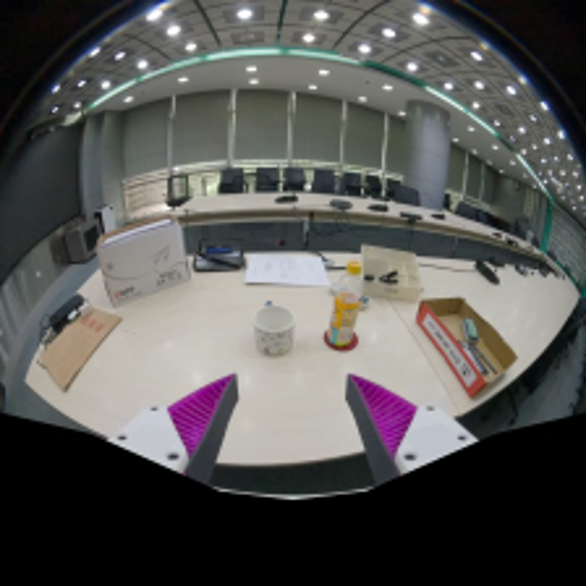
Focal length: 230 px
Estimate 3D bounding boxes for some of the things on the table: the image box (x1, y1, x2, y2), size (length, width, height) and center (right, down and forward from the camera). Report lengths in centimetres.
- white patterned mug: [254, 303, 296, 356]; [9.9, 8.9, 8.0]; [-4.5, 9.0, 52.9] cm

